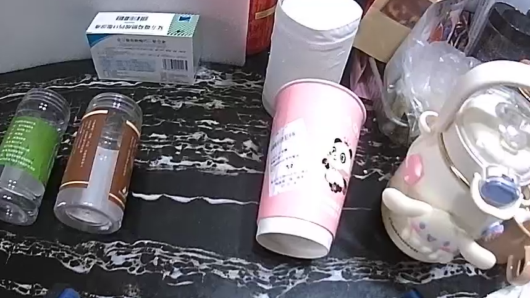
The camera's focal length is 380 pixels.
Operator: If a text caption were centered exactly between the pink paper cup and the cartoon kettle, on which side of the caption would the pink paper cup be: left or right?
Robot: Left
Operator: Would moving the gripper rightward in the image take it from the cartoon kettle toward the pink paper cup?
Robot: No
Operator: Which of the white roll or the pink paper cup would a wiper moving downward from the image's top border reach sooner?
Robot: The white roll
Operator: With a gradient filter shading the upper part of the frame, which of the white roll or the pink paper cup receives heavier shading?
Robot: The white roll
